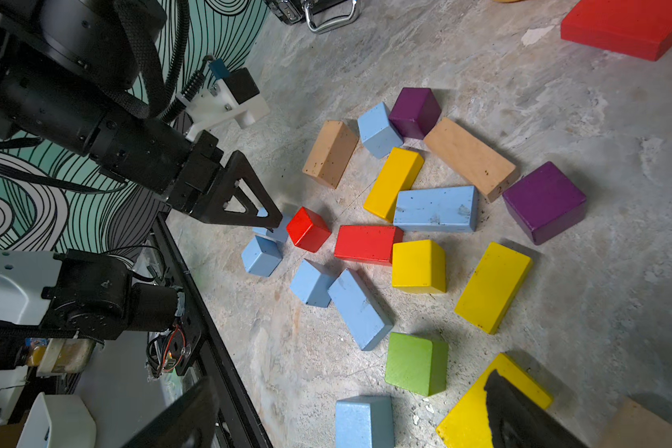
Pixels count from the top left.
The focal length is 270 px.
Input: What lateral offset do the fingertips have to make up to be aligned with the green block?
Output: 0.043 m to the right
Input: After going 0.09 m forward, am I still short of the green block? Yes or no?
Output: no
